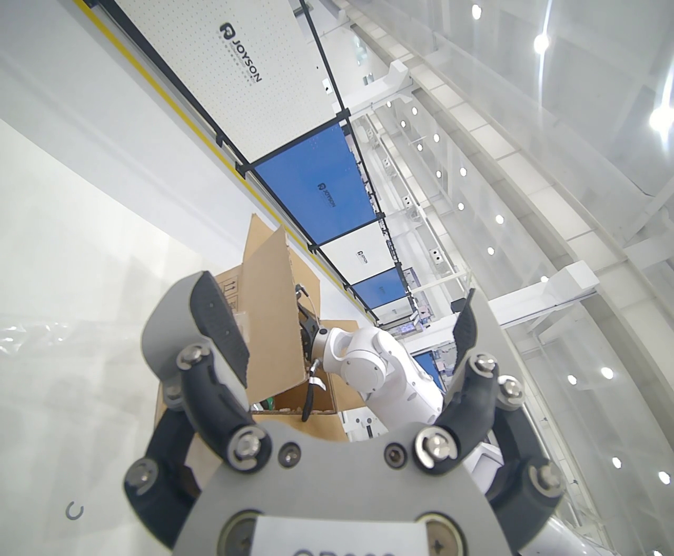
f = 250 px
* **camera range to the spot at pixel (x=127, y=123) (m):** 1.328
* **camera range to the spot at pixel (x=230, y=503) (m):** 0.051
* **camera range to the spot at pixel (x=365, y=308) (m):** 5.672
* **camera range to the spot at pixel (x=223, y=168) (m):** 2.163
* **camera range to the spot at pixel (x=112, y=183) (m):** 1.129
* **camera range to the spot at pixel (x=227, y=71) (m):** 1.759
